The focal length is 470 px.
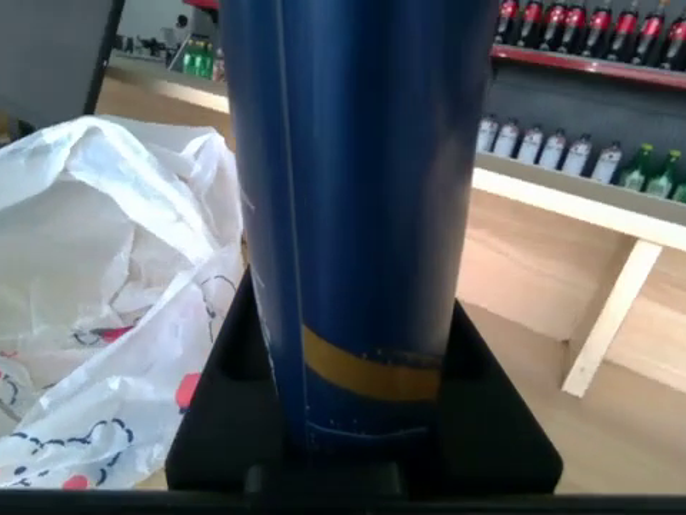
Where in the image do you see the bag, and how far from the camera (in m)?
(35, 329), 0.340 m

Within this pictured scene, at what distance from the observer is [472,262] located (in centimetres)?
53.3

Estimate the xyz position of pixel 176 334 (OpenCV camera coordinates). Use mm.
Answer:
(-106, 49, 289)

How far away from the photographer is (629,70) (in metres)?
1.538

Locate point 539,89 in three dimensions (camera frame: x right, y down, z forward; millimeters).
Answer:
(750, -648, 1866)

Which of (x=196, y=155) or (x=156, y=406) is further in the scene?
(x=196, y=155)

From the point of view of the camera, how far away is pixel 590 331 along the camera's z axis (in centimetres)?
44.5

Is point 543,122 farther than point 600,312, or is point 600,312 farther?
point 543,122

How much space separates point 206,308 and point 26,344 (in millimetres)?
147

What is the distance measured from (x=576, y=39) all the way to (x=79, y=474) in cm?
186.3

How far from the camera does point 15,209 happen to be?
13.92 inches

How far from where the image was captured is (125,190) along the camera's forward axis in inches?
13.51

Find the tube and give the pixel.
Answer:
[356,215]

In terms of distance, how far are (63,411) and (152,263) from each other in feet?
0.677

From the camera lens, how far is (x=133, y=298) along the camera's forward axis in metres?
0.400

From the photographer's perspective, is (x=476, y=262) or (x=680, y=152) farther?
(x=680, y=152)

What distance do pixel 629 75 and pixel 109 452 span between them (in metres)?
1.799

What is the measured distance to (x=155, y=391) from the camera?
26.9 cm

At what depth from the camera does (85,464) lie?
0.813 ft
